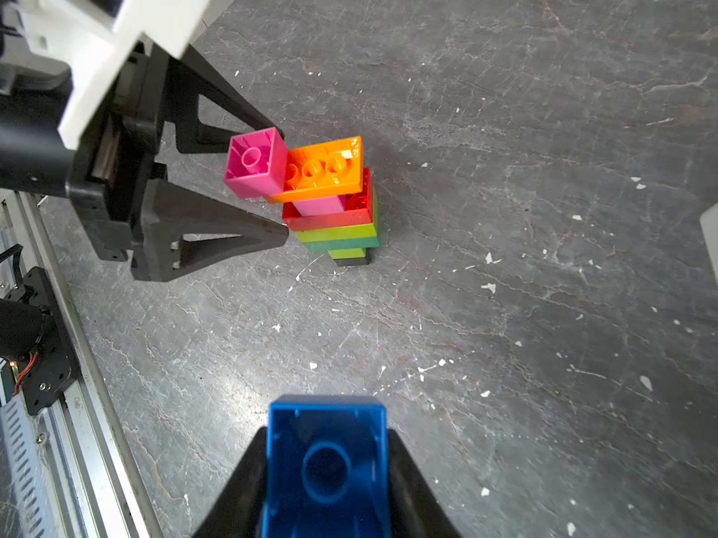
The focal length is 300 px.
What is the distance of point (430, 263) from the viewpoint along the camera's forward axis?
287mm

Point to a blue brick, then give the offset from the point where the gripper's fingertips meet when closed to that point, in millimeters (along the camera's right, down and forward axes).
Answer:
[326,471], offset (-1, 1, -13)

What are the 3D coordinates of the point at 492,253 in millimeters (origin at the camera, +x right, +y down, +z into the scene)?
(116, -13, 278)

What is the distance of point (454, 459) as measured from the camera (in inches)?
9.30

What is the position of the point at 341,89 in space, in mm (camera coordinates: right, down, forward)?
(-24, -211, 381)

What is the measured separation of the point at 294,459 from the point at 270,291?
0.25 metres

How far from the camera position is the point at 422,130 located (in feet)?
1.10

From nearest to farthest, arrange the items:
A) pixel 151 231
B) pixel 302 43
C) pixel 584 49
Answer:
pixel 151 231, pixel 584 49, pixel 302 43

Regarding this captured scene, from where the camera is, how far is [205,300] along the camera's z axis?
1.077 feet

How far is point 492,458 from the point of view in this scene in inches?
9.13

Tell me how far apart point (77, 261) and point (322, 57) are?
0.44 m

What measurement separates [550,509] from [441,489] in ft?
0.23

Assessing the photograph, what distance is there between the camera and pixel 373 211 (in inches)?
8.91

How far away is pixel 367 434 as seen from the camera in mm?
83

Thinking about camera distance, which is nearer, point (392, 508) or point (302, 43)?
point (392, 508)

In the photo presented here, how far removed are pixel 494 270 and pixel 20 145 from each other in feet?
1.03

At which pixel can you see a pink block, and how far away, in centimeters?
(336,205), 19.9 centimeters

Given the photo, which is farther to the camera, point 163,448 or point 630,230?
point 163,448

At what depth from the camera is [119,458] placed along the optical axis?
0.29 meters
